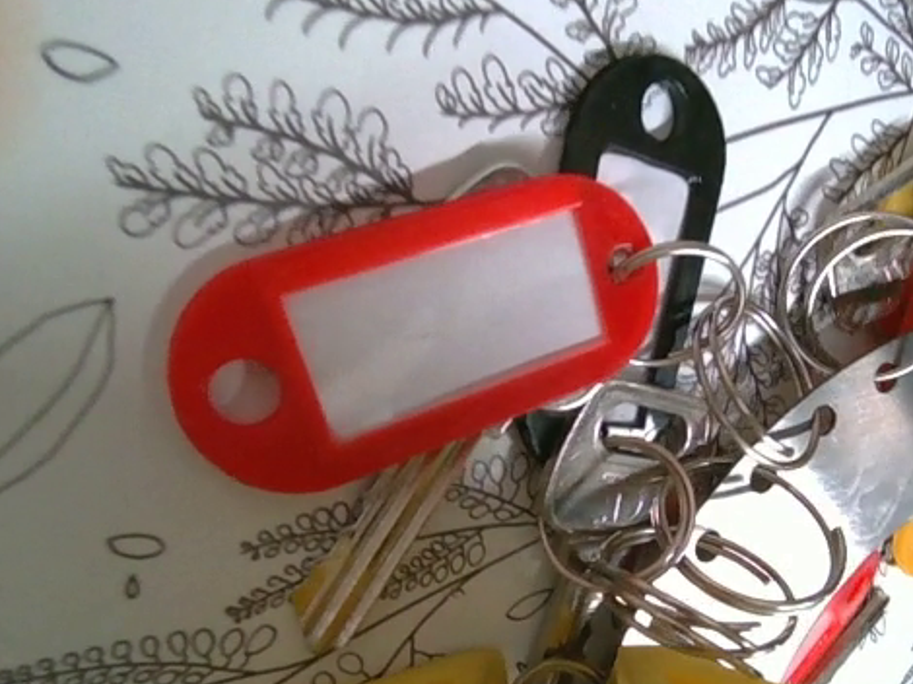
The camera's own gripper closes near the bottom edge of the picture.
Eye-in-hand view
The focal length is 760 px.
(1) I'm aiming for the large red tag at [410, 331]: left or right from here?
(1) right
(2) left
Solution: (2)
